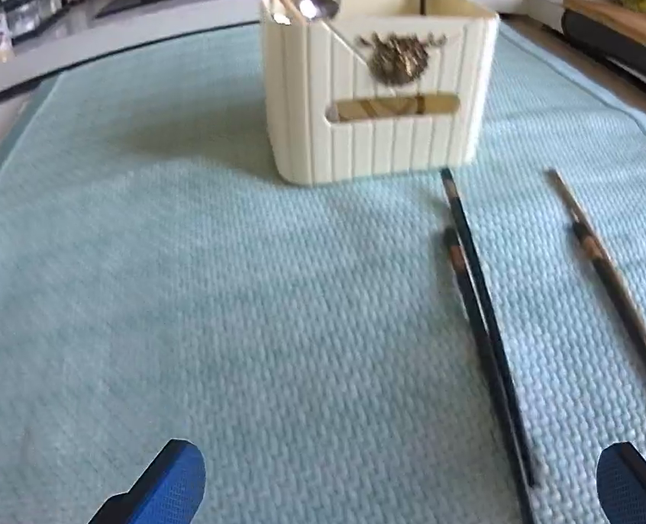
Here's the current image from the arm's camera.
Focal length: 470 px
Range to pixel <613, 215> in m? Answer in JSON. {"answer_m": 0.320}
Range to pixel <277, 57> in m? Answer in JSON. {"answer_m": 0.292}
Tell me how far into the scene pixel <208, 191> sits, measured from the camera. Report lengths in m. Answer in JSON. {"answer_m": 0.355}
Identify the one closer to the camera: pixel <380, 153> or pixel <316, 470>. Answer in JSON. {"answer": "pixel <316, 470>"}
Is pixel <328, 168> farther from the camera than pixel <241, 7>, or is it the other way around? Answer in JSON. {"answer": "pixel <241, 7>"}
Give me the direct distance from pixel <316, 470> to pixel <277, 57>. Report lengths in m. Answer in JSON. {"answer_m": 0.248}
